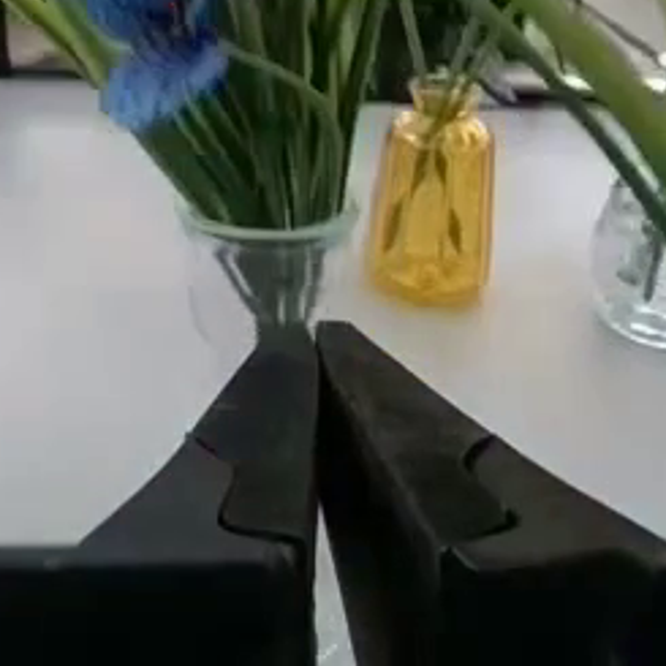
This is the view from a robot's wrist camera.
**Question:** Grasp planning: width of the yellow vase at (430, 213)?
**Answer:** 0.057 m

**Question:** how long is the thing, the yellow vase at (430, 213)
**Answer:** 0.114 m

**Question:** From where this photo was taken, how far away is the yellow vase at (430, 213)?
**Answer:** 0.439 m

